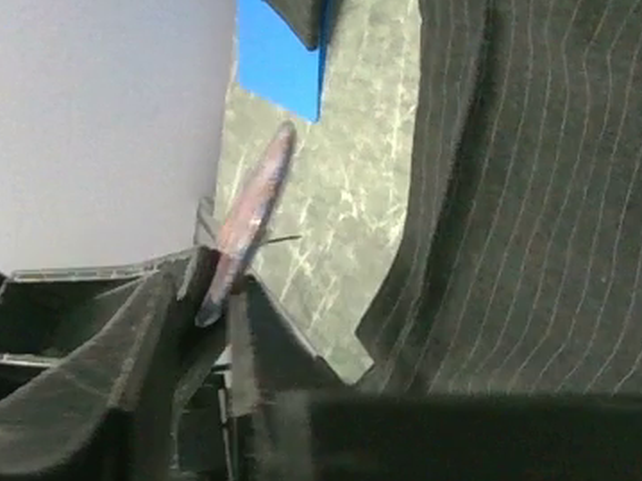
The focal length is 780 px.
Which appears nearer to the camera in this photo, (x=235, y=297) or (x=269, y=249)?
(x=235, y=297)

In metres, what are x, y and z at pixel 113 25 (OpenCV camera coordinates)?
(-0.186, -0.191, 0.668)

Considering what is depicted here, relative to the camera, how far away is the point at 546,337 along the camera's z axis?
1.194 ft

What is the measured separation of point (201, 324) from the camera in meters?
0.137

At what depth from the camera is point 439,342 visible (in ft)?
1.370

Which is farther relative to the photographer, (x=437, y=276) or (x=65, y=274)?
(x=437, y=276)

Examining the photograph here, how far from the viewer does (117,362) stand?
9.6 centimetres

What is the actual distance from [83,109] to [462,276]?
0.434 metres

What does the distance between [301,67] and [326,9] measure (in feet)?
0.170

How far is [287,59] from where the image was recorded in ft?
1.936

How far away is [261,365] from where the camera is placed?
0.314 ft

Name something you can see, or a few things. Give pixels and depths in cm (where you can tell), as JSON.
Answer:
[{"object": "brooch", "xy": [249, 213]}, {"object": "shirt", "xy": [632, 127], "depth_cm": 31.4}]

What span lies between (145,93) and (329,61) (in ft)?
0.800

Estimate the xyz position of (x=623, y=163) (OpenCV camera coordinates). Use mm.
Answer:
(118, -31, 319)

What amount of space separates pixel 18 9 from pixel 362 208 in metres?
0.350

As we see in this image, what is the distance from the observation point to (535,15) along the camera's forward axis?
1.135 ft

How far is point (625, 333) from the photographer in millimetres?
326
